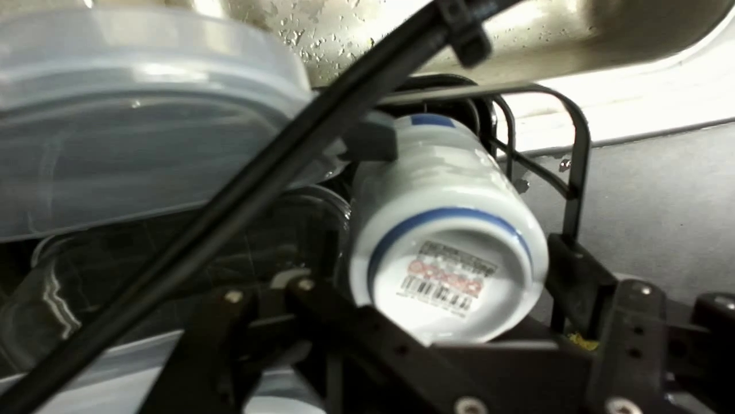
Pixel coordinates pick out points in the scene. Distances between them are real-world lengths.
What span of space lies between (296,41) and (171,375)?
1.121 ft

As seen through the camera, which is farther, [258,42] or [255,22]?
[255,22]

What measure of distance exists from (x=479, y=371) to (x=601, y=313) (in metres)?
0.060

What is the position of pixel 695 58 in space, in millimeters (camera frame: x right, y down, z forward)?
(194, -88, 250)

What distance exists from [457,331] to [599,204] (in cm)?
19.9

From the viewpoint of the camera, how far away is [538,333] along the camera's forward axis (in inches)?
6.60

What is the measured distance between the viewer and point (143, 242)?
0.841ft

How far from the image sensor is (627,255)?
31.1 centimetres

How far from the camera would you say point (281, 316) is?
0.368 feet

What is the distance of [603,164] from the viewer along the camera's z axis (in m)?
0.282

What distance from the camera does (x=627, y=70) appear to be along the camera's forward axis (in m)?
0.253

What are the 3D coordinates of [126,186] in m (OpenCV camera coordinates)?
(-0.092, -0.008, 0.160)

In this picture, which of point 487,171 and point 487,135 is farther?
point 487,135

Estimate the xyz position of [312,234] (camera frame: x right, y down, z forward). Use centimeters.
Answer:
(-2.9, 1.4, 21.9)

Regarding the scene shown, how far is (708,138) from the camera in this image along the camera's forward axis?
0.274m

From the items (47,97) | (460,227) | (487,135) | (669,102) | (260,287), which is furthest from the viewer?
(669,102)

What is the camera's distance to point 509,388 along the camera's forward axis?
8.5 cm

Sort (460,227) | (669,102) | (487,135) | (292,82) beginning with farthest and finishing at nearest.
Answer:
(669,102) → (487,135) → (460,227) → (292,82)

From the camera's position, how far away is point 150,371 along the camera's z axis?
0.453 feet

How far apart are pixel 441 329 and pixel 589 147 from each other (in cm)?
8.1

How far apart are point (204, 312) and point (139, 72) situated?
0.056m

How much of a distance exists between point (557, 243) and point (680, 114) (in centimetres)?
18.3

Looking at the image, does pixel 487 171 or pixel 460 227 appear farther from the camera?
pixel 487 171
